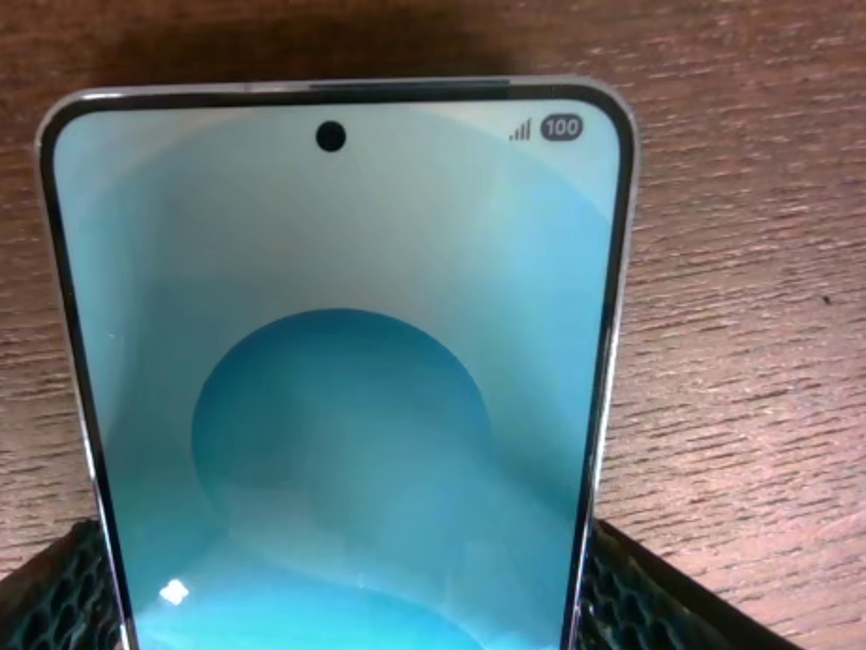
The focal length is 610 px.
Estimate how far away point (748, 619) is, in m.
0.06
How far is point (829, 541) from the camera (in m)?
0.12
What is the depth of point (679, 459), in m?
0.11
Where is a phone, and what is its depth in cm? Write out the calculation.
Location: (342, 243)
Edges: (76, 377), (609, 377)
Size in pixels = 609 - 76 = 533 px
Actual size: about 7.0 cm
Depth = focal length * actual size / size in pixels = 610 * 7.0 / 533 = 8.0 cm
